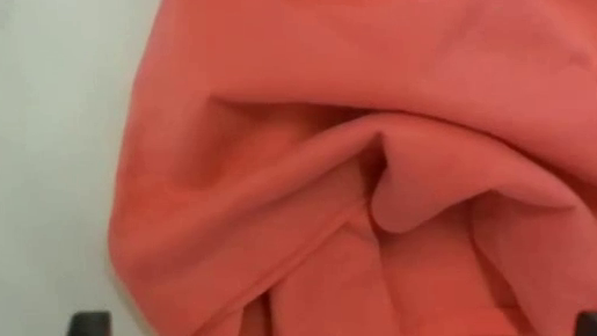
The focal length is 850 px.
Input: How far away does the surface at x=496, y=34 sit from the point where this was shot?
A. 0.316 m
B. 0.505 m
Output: A. 0.316 m
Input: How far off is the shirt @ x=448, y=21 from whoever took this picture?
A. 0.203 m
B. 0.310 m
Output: B. 0.310 m
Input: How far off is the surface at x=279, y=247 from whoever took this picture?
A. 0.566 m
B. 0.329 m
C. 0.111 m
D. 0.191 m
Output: B. 0.329 m
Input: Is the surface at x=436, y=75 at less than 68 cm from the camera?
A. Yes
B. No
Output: A. Yes
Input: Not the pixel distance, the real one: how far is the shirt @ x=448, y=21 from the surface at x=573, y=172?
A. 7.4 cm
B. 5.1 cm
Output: A. 7.4 cm
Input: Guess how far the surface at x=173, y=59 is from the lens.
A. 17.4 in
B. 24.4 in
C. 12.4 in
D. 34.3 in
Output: C. 12.4 in
